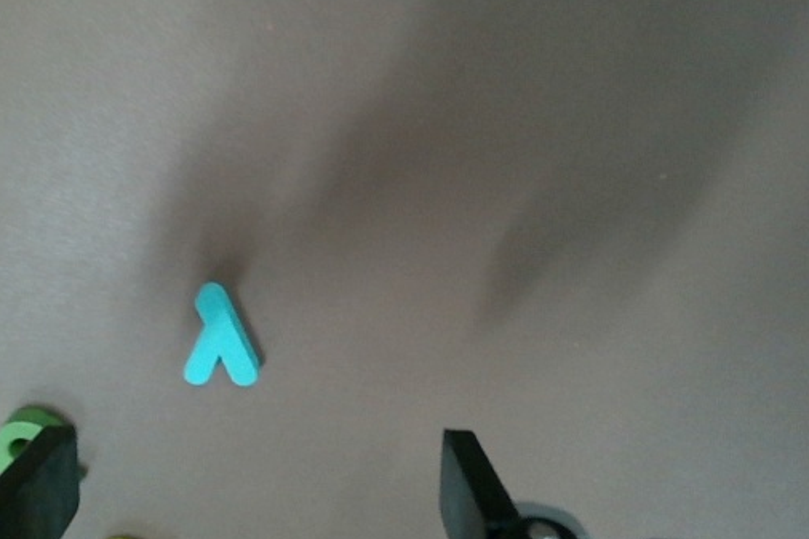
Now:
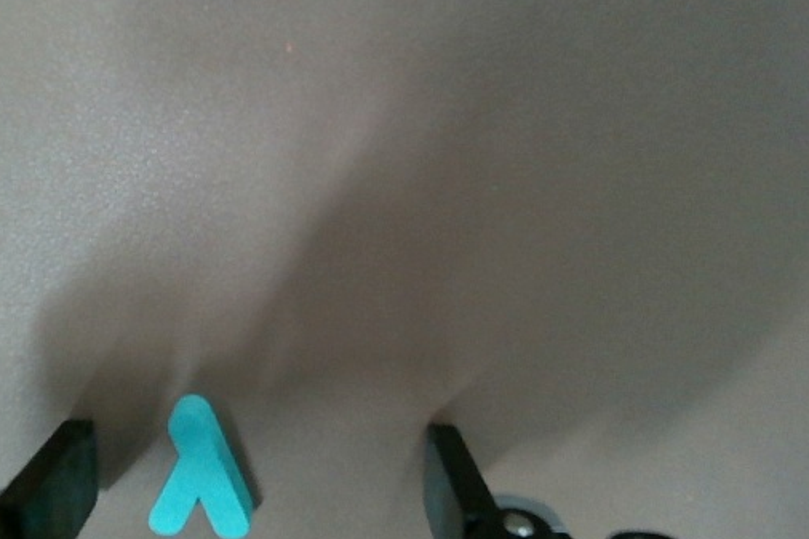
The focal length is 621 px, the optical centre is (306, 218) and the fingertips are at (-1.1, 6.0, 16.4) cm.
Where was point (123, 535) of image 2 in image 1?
[165, 384]
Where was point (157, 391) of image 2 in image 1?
[186, 279]
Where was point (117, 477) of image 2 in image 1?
[158, 340]
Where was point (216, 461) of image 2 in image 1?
[231, 329]
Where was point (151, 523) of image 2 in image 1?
[185, 375]
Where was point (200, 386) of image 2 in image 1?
[218, 276]
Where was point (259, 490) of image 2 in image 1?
[263, 352]
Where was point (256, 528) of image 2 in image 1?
[263, 379]
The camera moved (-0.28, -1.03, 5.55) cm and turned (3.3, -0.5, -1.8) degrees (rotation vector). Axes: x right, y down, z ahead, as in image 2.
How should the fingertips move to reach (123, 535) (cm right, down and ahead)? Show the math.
Same point in image 1: (165, 384)
Lens distortion: small
Corrected for the turn = (165, 384) rotated by (-3.3, 0.5, 1.8) degrees = (163, 418)
Parallax in y = 418 − 535 = -117 px
Pixels from centre = 418 − 218 = 200 px
Depth = (focal length × move down − pixels from centre × move ahead) ÷ parallax = (621 × (-1.03) − 200 × 5.55) ÷ (-117) = (-639.63 − 1110) ÷ (-117) = -1749.63 ÷ (-117) = 15.0 cm
Right of the camera = (x − centre x) × depth ÷ focal length = (123 − 306) × 15.0 ÷ 621 = -4.4 cm
Down from the camera = (y − centre y) × depth ÷ focal length = (535 − 218) × 15.0 ÷ 621 = 7.7 cm
From the fingertips = (right, down, depth) − fingertips = (-4.4, 7.7, 15.0) − (-1.1, 6.0, 16.4) = (-3.3, 1.7, -1.4) cm
Would closing now pinch that exact spot? maybe
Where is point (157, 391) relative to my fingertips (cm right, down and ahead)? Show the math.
Same point in image 1: (186, 279)
Lens distortion: small
Corrected for the turn = (186, 279) rotated by (-3.3, 0.5, 1.8) degrees = (188, 311)
Parallax in y = 311 − 391 = -80 px
Pixels from centre = 311 − 218 = 93 px
Depth = (focal length × move down − pixels from centre × move ahead) ÷ parallax = (621 × (-1.03) − 93 × 5.55) ÷ (-80) = (-639.63 − 516.15) ÷ (-80) = -1155.78 ÷ (-80) = 14.4 cm
Right of the camera = (x − centre x) × depth ÷ focal length = (157 − 306) × 14.4 ÷ 621 = -3.5 cm
Down from the camera = (y − centre y) × depth ÷ focal length = (391 − 218) × 14.4 ÷ 621 = 4.0 cm
From the fingertips = (right, down, depth) − fingertips = (-3.5, 4.0, 14.4) − (-1.1, 6.0, 16.4) = (-2.4, -2.0, -2.0) cm
Would closing now pinch that exact spot? no
